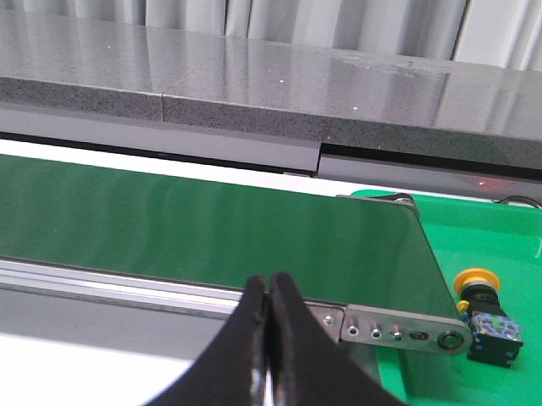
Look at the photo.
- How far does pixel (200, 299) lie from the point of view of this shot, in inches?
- Roughly 10.8 inches.
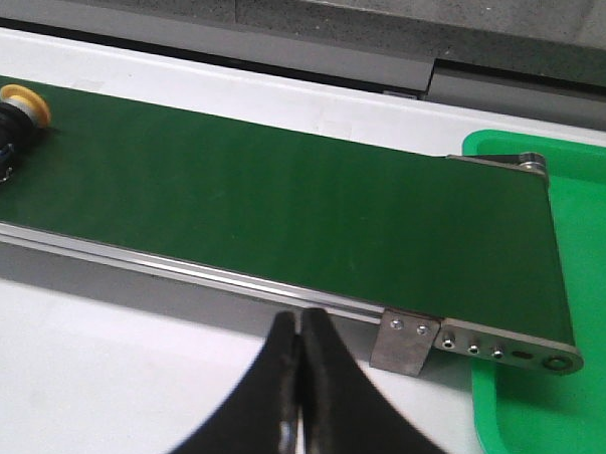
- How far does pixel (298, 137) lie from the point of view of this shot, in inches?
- Roughly 15.5 inches.
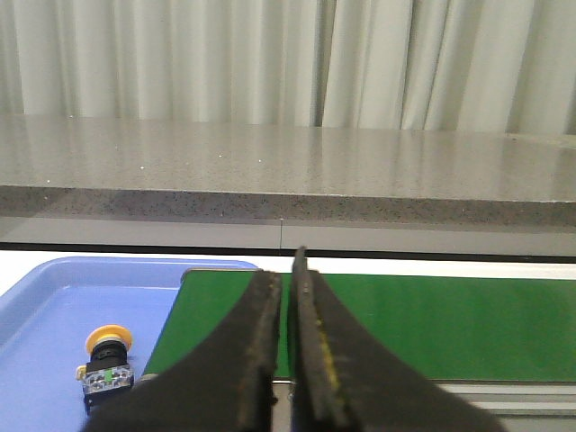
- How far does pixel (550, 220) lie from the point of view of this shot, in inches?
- Roughly 24.4 inches.
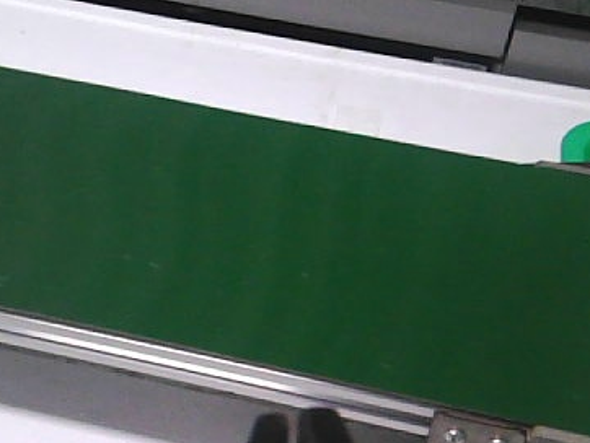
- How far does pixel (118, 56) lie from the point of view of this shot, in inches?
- Roughly 21.8 inches.
